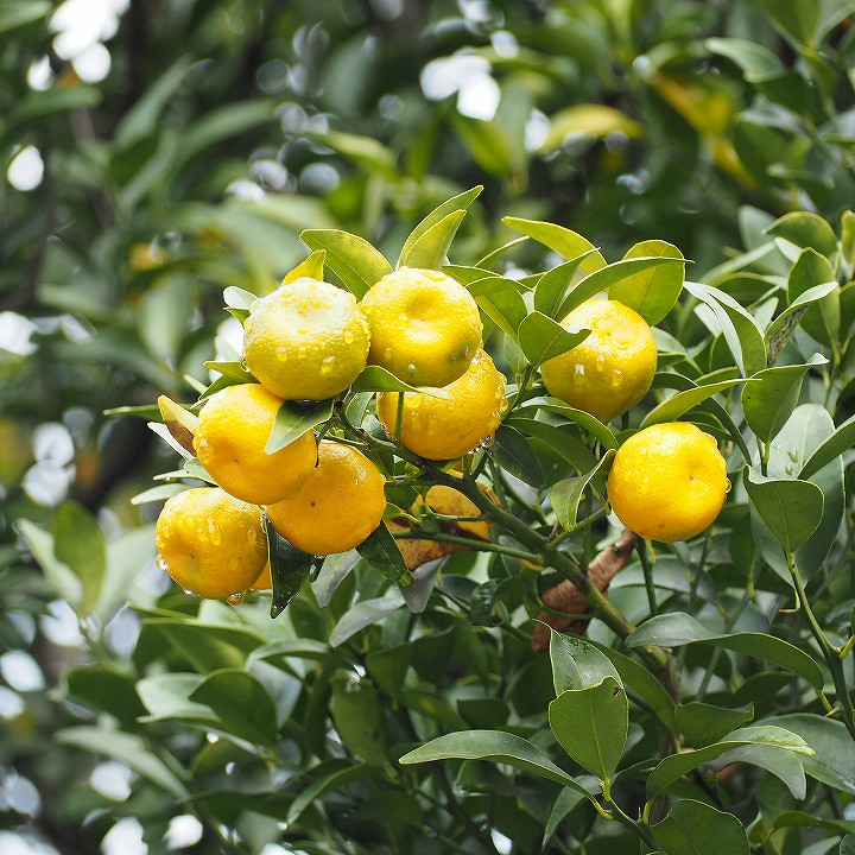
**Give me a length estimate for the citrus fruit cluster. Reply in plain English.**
It measures roughly 10.9 cm.

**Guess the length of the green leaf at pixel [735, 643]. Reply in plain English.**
I'd put the green leaf at pixel [735, 643] at 5.5 cm.

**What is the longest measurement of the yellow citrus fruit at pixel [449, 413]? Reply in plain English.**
3.3 cm, roughly.

